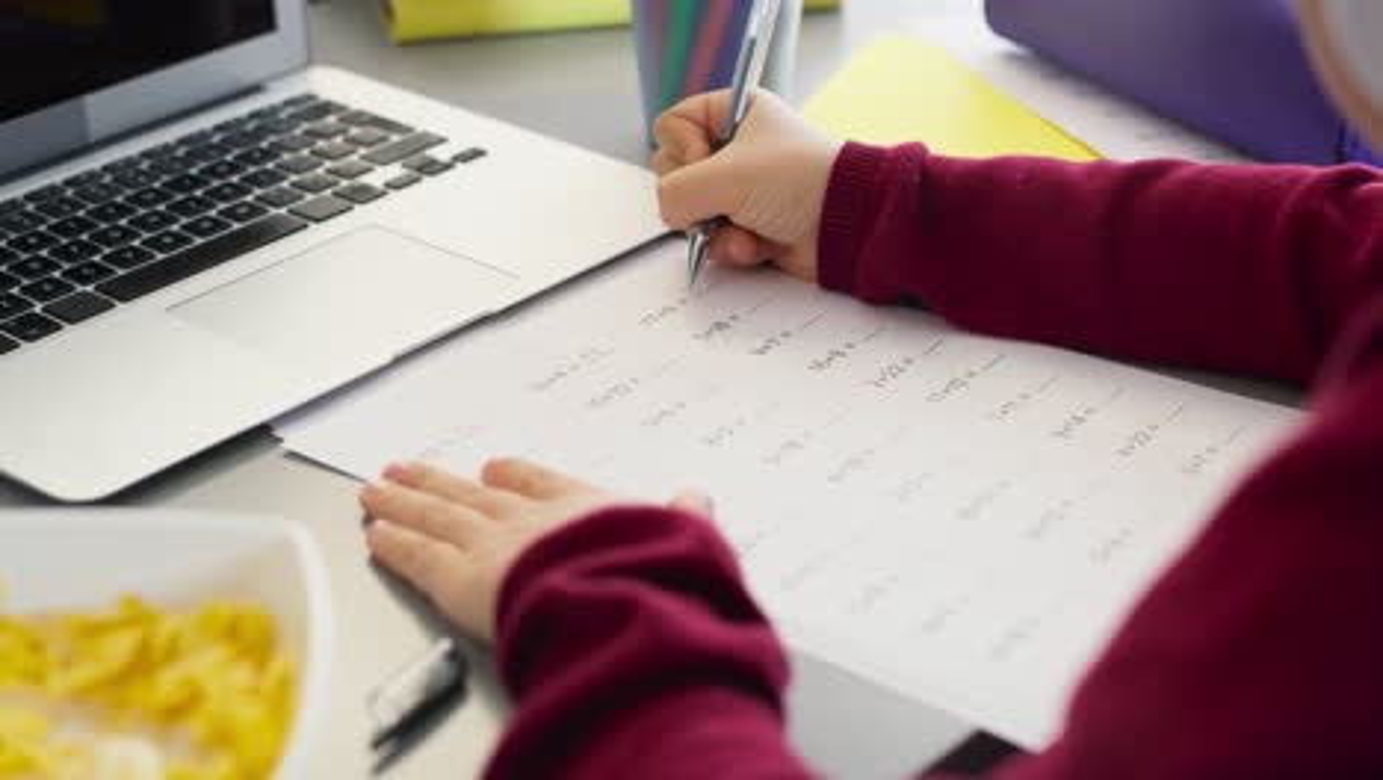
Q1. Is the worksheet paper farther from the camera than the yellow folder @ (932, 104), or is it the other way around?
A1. the yellow folder

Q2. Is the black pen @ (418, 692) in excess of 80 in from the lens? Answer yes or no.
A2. no

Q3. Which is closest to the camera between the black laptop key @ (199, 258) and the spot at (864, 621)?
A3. the spot at (864, 621)

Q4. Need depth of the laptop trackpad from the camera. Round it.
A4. approximately 40 in

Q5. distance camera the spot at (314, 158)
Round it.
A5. approximately 44 in

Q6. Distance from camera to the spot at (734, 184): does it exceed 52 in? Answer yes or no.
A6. no

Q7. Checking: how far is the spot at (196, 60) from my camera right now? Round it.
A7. approximately 45 in

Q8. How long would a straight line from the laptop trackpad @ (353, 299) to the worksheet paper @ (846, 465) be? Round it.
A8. approximately 8 in

